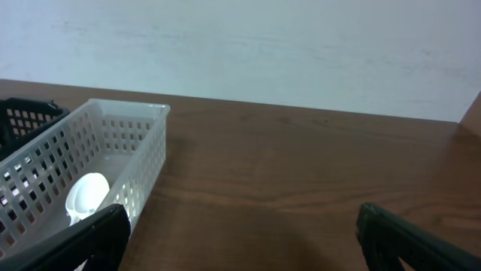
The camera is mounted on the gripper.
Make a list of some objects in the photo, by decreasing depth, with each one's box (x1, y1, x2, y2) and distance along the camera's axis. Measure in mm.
white plastic basket: [0, 99, 170, 260], 386 mm
black plastic basket: [0, 98, 70, 161], 349 mm
white round object: [65, 173, 110, 226], 299 mm

